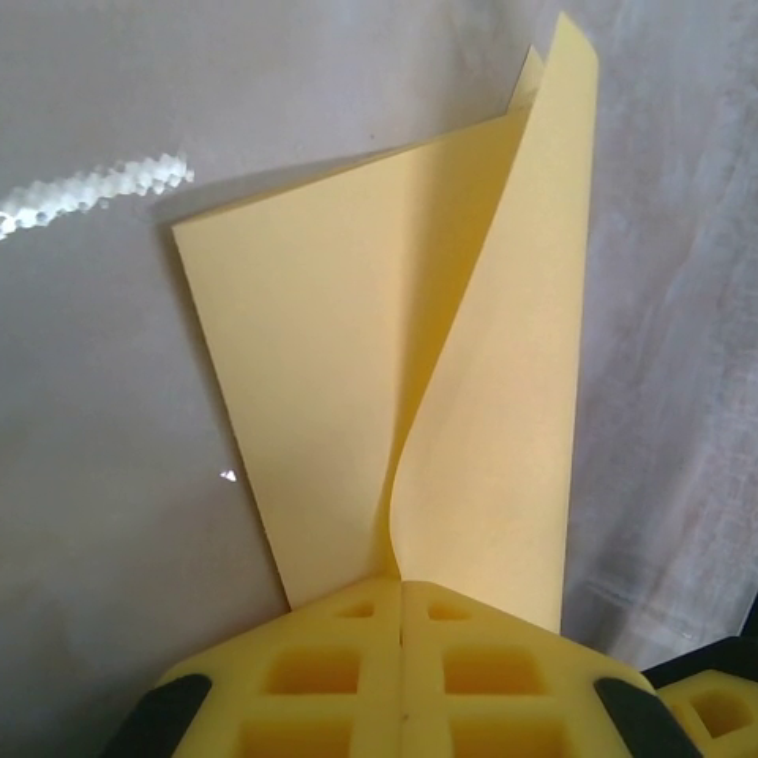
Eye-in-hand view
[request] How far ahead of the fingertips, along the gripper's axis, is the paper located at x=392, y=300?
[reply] 1.0 centimeters
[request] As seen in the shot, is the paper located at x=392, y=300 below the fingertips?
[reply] no
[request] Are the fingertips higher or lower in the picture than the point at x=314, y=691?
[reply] higher
